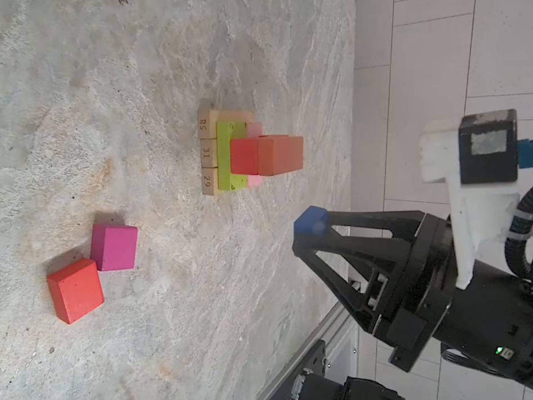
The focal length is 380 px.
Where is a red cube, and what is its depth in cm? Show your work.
Position in the image: (75, 282)
Opposite edges: (69, 265), (83, 315)
Span in the image = √((83 - 69)² + (315 - 265)²) = 52 px
Actual span ≈ 3.4 cm
Distance = focal length × actual span / span in the image = 380 × 3.4 / 52 = 24.8 cm
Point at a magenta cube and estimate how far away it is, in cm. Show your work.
Position in the image: (113, 238)
Opposite edges: (91, 247), (136, 249)
Span in the image = √((136 - 91)² + (249 - 247)²) = 45 px
Actual span ≈ 3.2 cm
Distance = focal length × actual span / span in the image = 380 × 3.2 / 45 = 27.0 cm
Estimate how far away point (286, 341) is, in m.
0.557
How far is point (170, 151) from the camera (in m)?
0.329
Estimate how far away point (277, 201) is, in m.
0.495
